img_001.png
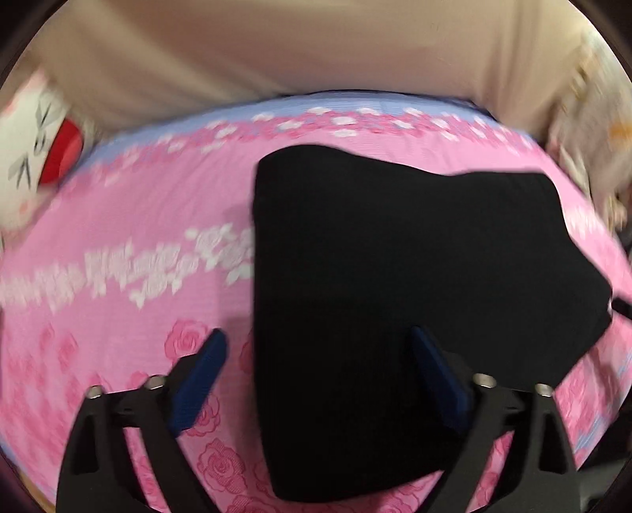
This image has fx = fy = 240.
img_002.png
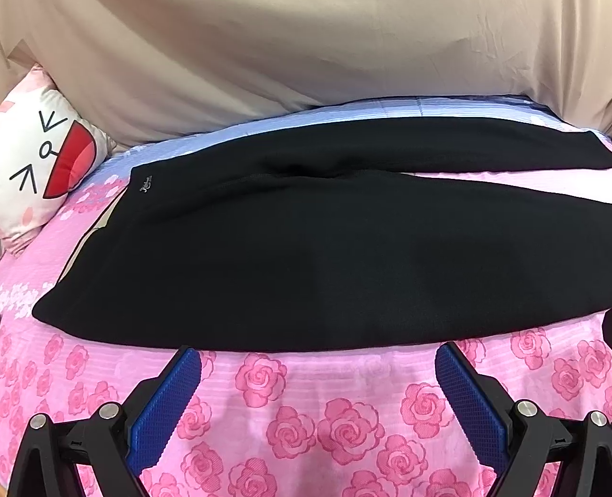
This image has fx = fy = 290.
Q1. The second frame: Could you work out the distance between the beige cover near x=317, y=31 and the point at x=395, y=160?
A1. roughly 259 mm

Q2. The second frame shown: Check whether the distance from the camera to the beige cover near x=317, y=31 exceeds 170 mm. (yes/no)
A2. yes

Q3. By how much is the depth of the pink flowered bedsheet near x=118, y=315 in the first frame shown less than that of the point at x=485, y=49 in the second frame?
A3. 205 mm

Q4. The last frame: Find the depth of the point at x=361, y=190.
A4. roughly 278 mm

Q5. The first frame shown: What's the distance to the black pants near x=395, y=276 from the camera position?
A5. roughly 132 mm

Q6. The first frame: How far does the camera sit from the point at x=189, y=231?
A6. roughly 196 mm

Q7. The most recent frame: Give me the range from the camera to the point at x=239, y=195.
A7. roughly 301 mm

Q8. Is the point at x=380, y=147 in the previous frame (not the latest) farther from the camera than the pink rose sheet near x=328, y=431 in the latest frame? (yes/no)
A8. yes

